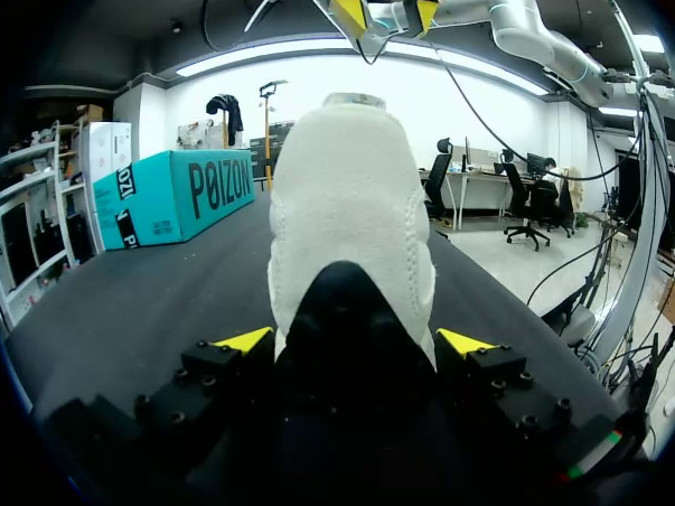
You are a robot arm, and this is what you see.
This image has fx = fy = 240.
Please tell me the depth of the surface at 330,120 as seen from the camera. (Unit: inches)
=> ~2.7 in.
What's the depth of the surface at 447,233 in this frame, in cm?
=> ~260.6 cm.
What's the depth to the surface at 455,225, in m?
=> ~2.768 m.
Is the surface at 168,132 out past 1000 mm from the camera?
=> Yes.
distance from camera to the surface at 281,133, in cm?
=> ~256.2 cm.
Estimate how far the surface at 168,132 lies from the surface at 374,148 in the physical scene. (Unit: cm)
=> ~425.7 cm.
